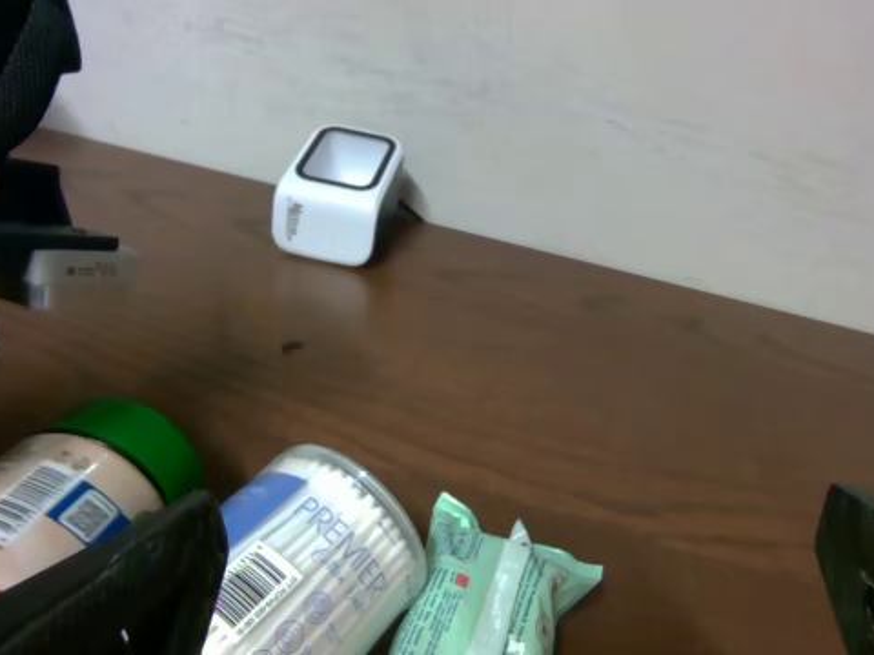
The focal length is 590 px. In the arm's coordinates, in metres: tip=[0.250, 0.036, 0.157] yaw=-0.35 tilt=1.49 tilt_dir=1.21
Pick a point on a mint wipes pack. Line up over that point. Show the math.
Mint wipes pack: pixel (505, 583)
Where the gripper would land: below the picture
Error right in the picture ≈ 0.019 m
Error up in the picture ≈ 0.094 m
Picture right, in the arm's axes = (cos(yaw), sin(yaw)) = (cos(-0.35), sin(-0.35)) = (0.939, -0.343)
Picture up, in the arm's axes = (-sin(yaw), cos(yaw)) = (0.343, 0.939)
Move = error right × picture right + error up × picture up = 0.019 × (0.939, -0.343) + 0.094 × (0.343, 0.939) = (0.050, 0.082) m
New position = tip + move = (0.250, 0.036) + (0.050, 0.082) = (0.300, 0.118) m
Distance to move = √(0.050² + 0.082²) = 0.096 m
Lined up before moving (within 0.02 m)? 0.096 ≥ 0.02, so no
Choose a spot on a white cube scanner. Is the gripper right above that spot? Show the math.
White cube scanner: pixel (335, 201)
Where the gripper would land: below the picture
Error right in the picture ≈ -0.136 m
Error up in the picture ≈ 0.409 m
Picture right, in the arm's axes = (cos(yaw), sin(yaw)) = (cos(-0.35), sin(-0.35)) = (0.939, -0.343)
Picture up, in the arm's axes = (-sin(yaw), cos(yaw)) = (0.343, 0.939)
Move = error right × picture right + error up × picture up = -0.136 × (0.939, -0.343) + 0.409 × (0.343, 0.939) = (0.013, 0.431) m
New position = tip + move = (0.250, 0.036) + (0.013, 0.431) = (0.263, 0.467) m
Distance to move = √(0.013² + 0.431²) = 0.431 m
Lined up (within 0.02 m)? 0.431 ≥ 0.02, so no
